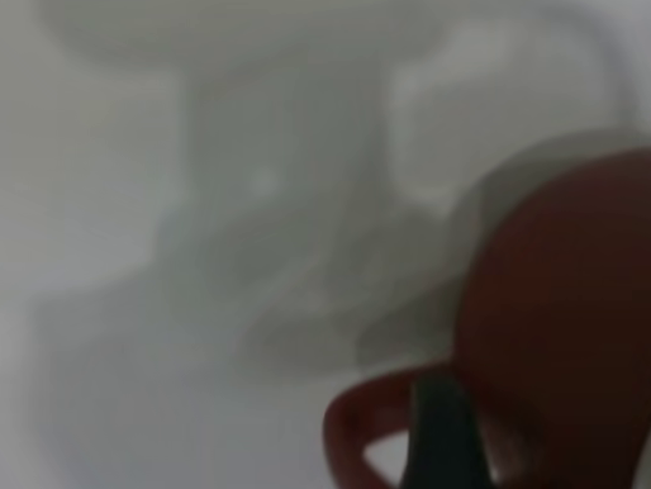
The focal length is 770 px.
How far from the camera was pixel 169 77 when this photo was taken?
194 mm

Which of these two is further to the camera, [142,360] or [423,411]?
[142,360]

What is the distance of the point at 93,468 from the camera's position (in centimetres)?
21.0

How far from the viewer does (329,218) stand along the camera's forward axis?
0.671 feet

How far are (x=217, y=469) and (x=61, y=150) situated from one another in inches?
3.75

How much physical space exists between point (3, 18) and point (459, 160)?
0.118m

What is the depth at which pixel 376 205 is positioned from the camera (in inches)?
8.09

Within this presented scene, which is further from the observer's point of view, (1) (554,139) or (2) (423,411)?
(1) (554,139)

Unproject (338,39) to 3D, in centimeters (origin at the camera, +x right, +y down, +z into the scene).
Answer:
(0.3, -5.2, 19.7)

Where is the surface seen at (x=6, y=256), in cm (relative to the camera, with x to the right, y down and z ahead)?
(-8.1, 0.3, 19.7)

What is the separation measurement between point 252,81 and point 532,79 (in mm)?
73

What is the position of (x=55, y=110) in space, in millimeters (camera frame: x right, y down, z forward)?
(-67, -33, 192)

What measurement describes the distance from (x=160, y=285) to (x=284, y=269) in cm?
3.3

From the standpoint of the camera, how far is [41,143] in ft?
0.634

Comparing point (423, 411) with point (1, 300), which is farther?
point (1, 300)

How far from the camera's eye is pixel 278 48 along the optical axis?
196 millimetres

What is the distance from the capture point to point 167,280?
0.203 m

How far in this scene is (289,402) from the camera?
21.3cm

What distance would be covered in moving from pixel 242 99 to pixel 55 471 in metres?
0.111

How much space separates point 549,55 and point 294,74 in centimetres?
6.6

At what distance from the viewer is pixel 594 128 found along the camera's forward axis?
0.209 meters
